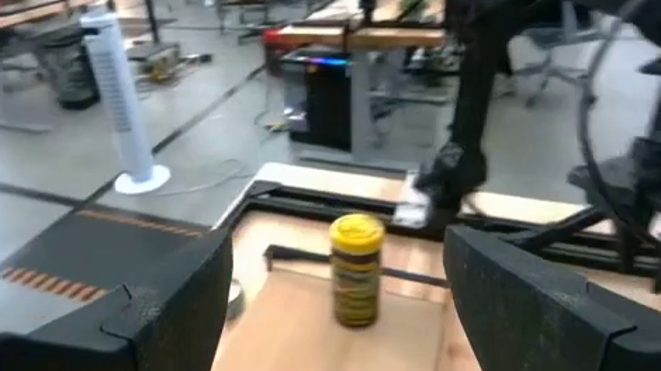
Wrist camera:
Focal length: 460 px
> In this photo, does the point at (69,9) lie less than 5 feet from the point the shot was taken from? (yes/no)
no
> Please report the distance between the lens and the point at (595,189).
approximately 1.6 feet
> camera distance: the point at (343,14) less than the point at (80,158)? (yes/no)
yes
> Answer this for the image: the point at (215,165) closer to the camera than the point at (220,308)? (yes/no)
no
> How far is the point at (31,124) from where the picture was taken?
approximately 11.1 feet
> Quick check: how far is the point at (31,124) from the point at (220,308)?
approximately 13.3 feet
